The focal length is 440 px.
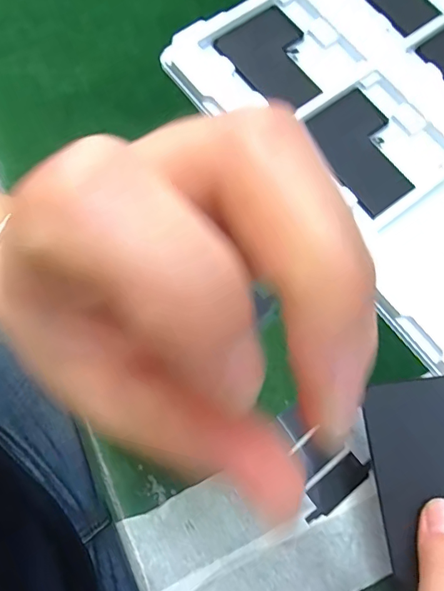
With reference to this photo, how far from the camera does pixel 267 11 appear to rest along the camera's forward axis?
0.357 meters

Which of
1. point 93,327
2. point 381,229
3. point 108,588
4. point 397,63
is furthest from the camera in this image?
point 108,588

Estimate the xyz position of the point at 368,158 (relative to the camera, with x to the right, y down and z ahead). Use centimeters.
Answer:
(10.8, -10.1, 32.5)

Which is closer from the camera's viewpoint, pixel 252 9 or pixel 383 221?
pixel 383 221

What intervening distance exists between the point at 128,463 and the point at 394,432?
155 mm

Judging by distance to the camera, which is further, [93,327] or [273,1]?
[273,1]

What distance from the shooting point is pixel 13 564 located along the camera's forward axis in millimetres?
277

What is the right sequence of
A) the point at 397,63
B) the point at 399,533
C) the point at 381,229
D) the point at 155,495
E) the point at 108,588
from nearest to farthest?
the point at 399,533, the point at 155,495, the point at 381,229, the point at 397,63, the point at 108,588

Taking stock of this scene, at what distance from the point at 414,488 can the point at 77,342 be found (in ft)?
0.606

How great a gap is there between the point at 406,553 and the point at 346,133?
10.65 inches

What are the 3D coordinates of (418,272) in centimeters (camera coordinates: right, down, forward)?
(13.5, -1.6, 30.2)

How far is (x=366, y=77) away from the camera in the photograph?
0.341m

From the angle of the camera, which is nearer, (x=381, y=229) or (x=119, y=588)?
(x=381, y=229)

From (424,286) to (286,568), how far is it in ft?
0.651

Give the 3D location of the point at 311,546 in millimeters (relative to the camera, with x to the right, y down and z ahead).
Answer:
(53, 150, 262)

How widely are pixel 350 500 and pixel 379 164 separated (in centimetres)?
23.1

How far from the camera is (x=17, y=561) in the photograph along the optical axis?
281 mm

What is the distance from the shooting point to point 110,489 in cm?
26.4

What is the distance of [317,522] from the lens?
26.7 cm

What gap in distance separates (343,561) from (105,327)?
24.7 cm

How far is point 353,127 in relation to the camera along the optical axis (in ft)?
1.081

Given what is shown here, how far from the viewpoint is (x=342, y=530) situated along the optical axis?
0.265 m

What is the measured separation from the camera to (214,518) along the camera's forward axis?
0.862 feet
